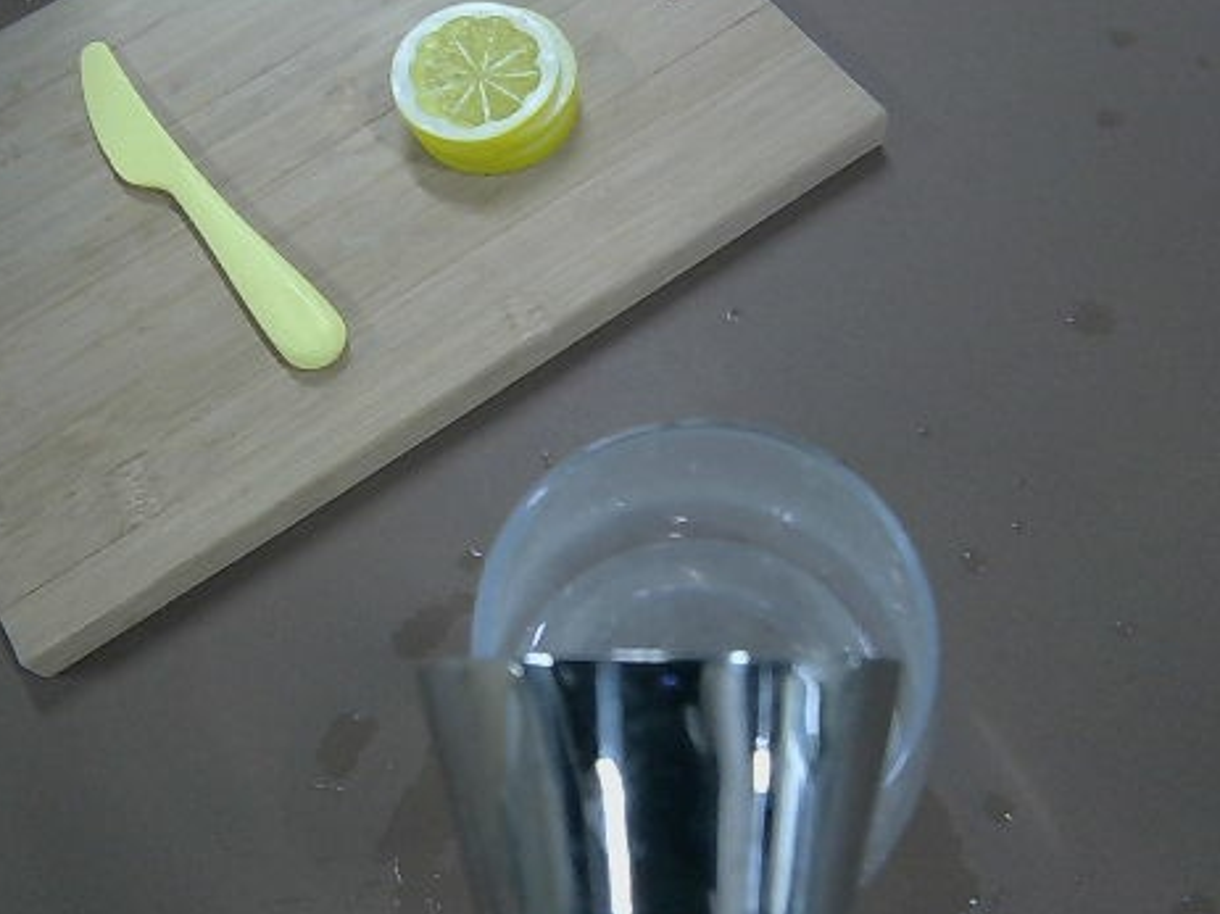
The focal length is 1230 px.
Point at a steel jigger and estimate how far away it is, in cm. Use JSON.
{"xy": [662, 815], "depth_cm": 10.6}
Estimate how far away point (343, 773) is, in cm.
35.8
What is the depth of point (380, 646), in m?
0.373
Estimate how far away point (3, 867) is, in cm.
35.5
